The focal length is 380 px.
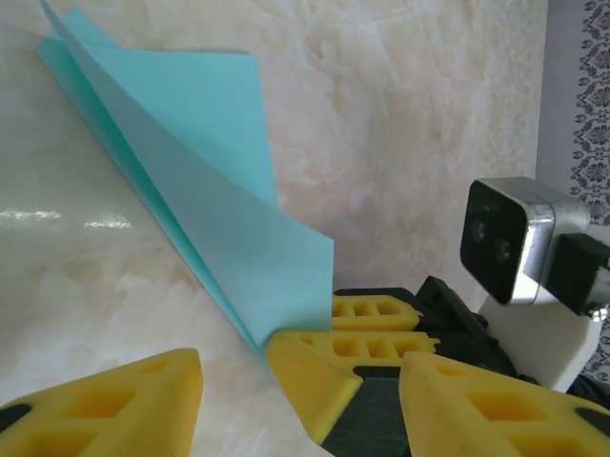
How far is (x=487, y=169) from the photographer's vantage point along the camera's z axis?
0.396m

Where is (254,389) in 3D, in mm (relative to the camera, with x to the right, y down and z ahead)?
(-20, 71, 168)

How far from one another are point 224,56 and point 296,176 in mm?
61

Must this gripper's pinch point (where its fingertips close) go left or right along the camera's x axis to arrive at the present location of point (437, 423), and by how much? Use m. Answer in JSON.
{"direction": "right", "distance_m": 0.026}

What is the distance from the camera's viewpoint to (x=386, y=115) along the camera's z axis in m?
0.237

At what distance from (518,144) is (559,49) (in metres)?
0.274

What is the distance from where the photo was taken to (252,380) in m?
0.167

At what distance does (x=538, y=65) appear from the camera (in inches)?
21.49

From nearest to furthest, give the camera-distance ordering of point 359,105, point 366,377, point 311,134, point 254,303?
point 366,377, point 254,303, point 311,134, point 359,105

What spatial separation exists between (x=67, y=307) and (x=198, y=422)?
0.232ft

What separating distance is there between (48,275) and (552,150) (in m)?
0.734

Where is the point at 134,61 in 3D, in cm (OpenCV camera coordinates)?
(-5.3, -5.5, 12.0)

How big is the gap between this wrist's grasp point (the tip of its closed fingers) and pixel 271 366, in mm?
51

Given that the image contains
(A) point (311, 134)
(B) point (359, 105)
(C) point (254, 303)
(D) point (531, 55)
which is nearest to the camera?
(C) point (254, 303)

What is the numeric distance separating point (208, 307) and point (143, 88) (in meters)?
0.083

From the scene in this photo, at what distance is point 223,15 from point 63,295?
0.115 m

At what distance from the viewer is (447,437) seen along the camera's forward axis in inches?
2.64

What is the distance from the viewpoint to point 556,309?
0.133 meters

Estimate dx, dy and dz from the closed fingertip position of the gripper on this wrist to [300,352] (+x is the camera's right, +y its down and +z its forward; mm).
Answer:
(0, 8, 38)

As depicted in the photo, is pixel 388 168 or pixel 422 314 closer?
pixel 422 314

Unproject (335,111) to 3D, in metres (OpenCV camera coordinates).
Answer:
(0.020, -0.063, 0.198)

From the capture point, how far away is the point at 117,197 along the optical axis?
0.392ft

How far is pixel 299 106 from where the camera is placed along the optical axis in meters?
0.178

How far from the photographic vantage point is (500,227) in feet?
0.431

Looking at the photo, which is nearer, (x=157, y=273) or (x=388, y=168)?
(x=157, y=273)

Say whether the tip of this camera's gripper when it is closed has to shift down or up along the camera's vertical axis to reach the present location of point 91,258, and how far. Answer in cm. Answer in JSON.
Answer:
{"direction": "up", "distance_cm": 2.6}

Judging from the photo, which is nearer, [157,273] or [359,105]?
[157,273]
